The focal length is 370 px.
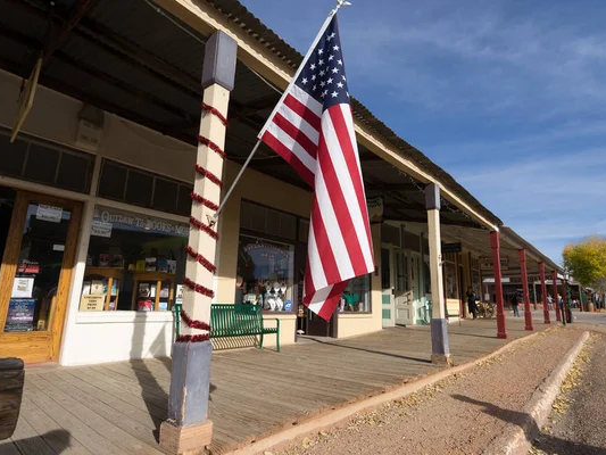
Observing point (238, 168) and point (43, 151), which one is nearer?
point (43, 151)

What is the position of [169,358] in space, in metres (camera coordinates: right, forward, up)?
(-2.13, 6.07, -2.11)

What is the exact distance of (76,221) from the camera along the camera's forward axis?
556 cm

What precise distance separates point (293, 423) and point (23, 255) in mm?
4330

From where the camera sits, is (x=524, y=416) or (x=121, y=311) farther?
(x=121, y=311)

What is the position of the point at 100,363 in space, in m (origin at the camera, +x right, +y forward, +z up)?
(-2.86, 5.37, -1.92)

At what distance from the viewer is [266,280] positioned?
8207 mm

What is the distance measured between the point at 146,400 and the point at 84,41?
160 inches

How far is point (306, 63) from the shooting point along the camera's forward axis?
350 centimetres

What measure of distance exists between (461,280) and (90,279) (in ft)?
56.9

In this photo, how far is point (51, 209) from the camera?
5390 mm

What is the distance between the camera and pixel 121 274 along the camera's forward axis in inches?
234

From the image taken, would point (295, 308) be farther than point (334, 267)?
Yes

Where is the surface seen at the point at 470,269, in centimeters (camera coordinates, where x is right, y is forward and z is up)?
(922, 2030, -228)

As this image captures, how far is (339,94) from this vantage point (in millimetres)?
3351

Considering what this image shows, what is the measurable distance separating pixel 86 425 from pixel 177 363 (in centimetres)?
106

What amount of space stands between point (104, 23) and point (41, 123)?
79.5 inches

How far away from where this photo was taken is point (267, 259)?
27.2ft

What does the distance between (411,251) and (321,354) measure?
27.5 feet

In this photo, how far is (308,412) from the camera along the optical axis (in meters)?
3.37

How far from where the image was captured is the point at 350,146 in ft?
10.7

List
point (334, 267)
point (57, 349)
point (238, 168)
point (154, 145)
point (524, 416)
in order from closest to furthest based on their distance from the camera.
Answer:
point (334, 267)
point (524, 416)
point (57, 349)
point (154, 145)
point (238, 168)

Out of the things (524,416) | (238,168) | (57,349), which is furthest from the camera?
(238,168)
